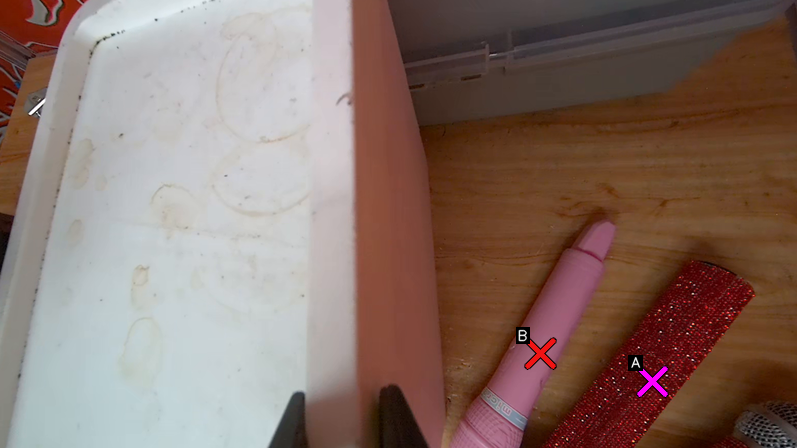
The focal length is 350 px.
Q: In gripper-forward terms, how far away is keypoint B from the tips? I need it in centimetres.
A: about 13.7 cm
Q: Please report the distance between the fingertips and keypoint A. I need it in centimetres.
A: about 27.2 cm
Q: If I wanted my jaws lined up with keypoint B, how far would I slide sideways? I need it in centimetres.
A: right: 15.2 cm
